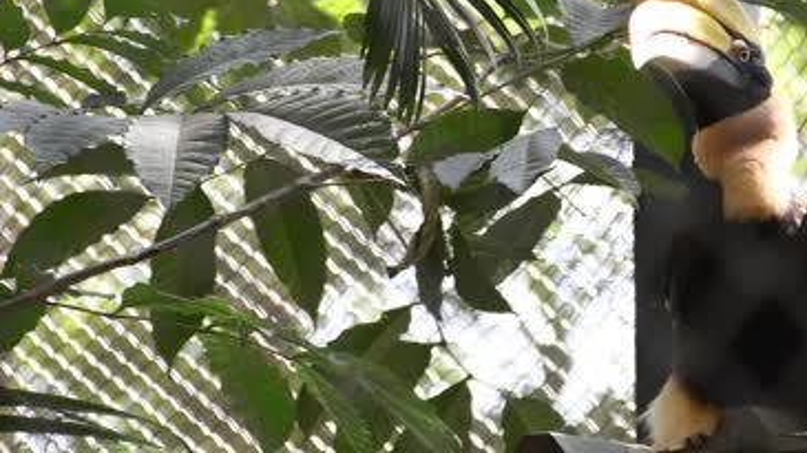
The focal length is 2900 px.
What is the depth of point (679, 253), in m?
2.858
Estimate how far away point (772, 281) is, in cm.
279.4
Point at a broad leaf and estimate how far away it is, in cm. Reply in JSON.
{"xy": [231, 58], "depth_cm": 245.4}
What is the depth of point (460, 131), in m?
2.593
